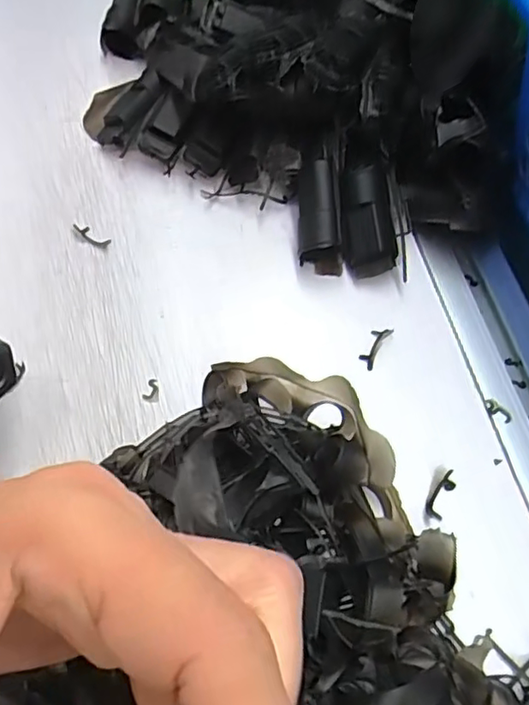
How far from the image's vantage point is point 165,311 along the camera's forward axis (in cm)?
29.0

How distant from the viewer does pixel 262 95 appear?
0.300 meters

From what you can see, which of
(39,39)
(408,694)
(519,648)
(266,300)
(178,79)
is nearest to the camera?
(408,694)

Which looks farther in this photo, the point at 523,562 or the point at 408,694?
the point at 523,562

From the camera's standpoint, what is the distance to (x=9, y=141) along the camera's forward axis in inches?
41.20

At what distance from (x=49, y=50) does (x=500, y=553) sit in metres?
0.926

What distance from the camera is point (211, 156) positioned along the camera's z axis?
1.056 ft

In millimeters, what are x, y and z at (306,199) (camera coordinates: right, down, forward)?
(21, -76, 300)

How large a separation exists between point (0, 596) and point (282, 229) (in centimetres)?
24.8

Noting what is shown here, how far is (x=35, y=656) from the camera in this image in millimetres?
137

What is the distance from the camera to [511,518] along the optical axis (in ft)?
0.789

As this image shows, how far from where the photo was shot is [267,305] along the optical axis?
0.293 m

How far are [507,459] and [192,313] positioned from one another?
155mm

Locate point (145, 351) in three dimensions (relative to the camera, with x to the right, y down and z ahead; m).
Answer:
(-0.056, -0.001, 0.280)

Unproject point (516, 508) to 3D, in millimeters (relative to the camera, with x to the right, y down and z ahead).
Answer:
(102, 63, 242)

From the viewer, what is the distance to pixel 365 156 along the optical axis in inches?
11.51

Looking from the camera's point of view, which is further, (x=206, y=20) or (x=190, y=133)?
(x=206, y=20)

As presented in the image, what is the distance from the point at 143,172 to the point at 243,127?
0.061 meters

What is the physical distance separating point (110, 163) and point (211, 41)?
0.099 meters

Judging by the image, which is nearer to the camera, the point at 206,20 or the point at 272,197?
the point at 272,197

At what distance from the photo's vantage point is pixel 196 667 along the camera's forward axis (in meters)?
0.083

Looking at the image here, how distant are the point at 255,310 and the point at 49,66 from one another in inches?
32.02

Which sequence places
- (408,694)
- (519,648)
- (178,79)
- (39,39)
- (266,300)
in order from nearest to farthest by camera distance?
(408,694) < (519,648) < (266,300) < (178,79) < (39,39)
